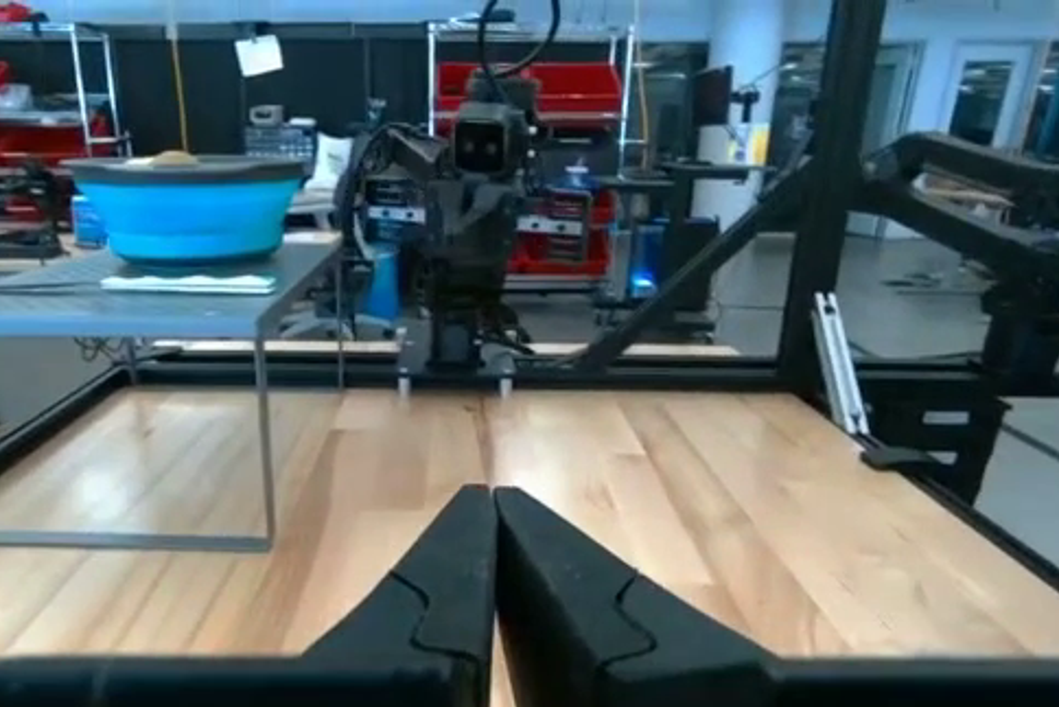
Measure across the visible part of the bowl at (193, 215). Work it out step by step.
True size: about 14.3 cm
Edge pixels: (99, 216), (287, 210)
Size in the image = sqrt((287 - 99)^2 + (216 - 210)^2) = 188 px
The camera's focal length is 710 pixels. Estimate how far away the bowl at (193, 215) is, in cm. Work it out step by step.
Distance from the camera = focal length * true size / size in the image = 710 * 14.3 / 188 = 54.0 cm
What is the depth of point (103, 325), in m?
0.412
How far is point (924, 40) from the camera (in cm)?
417.0
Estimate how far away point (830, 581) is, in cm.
42.6
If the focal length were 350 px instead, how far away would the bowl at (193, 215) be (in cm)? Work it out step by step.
Distance from the camera = focal length * true size / size in the image = 350 * 14.3 / 188 = 26.6 cm
